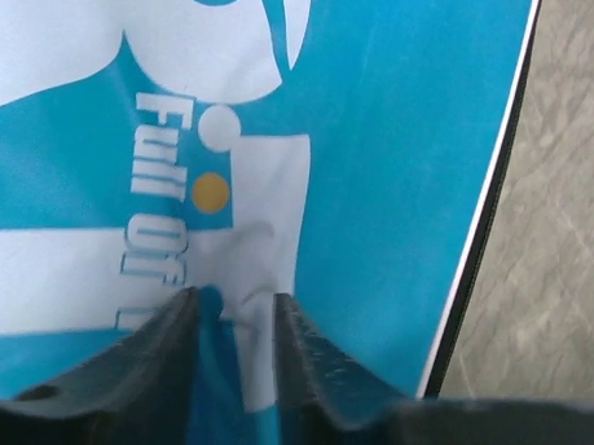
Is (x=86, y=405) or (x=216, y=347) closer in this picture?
(x=86, y=405)

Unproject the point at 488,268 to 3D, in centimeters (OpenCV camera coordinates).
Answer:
(8.2, 2.0, 22.5)

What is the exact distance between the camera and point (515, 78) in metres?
0.192

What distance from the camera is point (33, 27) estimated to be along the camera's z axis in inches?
5.87

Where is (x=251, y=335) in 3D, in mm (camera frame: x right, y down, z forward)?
(-14, 35, 157)

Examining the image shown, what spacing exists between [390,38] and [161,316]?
0.122 m

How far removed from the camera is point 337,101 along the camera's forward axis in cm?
17.1

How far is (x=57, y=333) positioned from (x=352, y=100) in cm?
11.9

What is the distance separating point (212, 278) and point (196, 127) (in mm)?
48

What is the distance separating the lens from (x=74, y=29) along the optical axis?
15.3 cm

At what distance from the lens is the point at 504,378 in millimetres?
226

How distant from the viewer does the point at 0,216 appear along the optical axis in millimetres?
144

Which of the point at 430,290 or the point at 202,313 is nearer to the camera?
the point at 202,313

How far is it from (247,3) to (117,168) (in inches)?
2.72

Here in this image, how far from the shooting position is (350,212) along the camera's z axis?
170mm

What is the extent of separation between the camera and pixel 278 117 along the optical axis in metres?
0.166

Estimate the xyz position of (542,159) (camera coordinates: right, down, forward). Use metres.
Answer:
(0.112, -0.028, 0.241)

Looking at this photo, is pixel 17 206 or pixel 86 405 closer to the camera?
pixel 86 405

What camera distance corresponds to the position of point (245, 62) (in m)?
0.165

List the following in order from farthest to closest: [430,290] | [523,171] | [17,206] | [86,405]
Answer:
[523,171] → [430,290] → [17,206] → [86,405]

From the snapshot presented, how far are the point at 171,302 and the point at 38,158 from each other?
2.48 inches

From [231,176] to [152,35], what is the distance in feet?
0.169

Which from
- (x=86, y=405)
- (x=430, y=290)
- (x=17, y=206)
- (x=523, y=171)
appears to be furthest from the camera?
(x=523, y=171)
